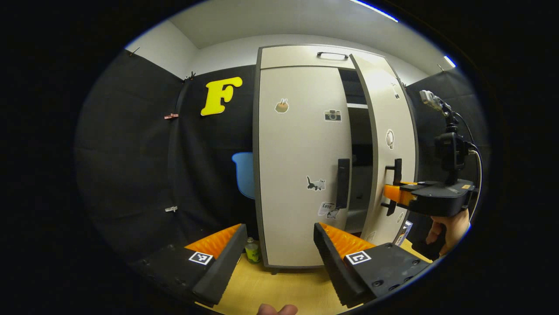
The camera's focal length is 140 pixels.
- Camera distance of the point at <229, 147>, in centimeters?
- Looking through the camera, the point at <229, 147> is about 78.9 centimeters away.
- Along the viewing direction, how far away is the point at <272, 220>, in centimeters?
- The estimated depth of the point at <272, 220> from the camera is 38.0 centimeters.
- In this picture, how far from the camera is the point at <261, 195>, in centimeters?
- In this image, the depth of the point at <261, 195> is roughly 38.1 centimeters.
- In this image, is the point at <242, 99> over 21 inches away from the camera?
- yes
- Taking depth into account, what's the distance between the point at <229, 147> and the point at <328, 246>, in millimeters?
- The point at <229, 147> and the point at <328, 246> sit about 791 millimeters from each other.
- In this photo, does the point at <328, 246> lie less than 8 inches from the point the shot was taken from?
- yes
